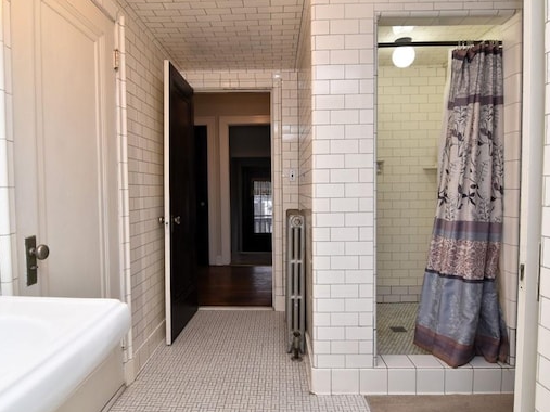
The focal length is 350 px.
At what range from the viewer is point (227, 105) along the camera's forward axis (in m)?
5.09

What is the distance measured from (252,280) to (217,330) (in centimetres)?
164

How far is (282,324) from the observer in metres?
3.00

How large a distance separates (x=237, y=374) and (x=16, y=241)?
1495mm

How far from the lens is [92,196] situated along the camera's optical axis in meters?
1.76

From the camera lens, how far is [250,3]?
2.07 m

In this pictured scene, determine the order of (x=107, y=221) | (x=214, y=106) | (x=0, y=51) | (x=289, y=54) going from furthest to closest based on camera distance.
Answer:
1. (x=214, y=106)
2. (x=289, y=54)
3. (x=107, y=221)
4. (x=0, y=51)

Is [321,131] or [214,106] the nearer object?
[321,131]

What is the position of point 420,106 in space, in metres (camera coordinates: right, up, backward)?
(1.36, 0.93, -3.26)

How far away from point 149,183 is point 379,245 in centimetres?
218

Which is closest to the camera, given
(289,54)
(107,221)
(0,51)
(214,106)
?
(0,51)

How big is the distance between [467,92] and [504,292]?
1.17 meters

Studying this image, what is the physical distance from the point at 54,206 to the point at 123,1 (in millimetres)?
1344

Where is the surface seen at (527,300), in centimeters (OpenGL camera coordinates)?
(75, -28, -104)

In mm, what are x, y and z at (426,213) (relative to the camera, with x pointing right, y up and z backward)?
(1443, -67, -3322)

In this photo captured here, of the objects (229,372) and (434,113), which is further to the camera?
(434,113)

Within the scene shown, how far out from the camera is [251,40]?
2574 mm

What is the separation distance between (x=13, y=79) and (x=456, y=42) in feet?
7.91

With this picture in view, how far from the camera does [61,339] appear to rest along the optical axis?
67 cm

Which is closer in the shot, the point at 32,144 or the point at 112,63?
the point at 32,144

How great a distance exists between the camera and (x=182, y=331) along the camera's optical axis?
283cm

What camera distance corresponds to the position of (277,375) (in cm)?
217

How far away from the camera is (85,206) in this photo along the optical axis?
169 cm
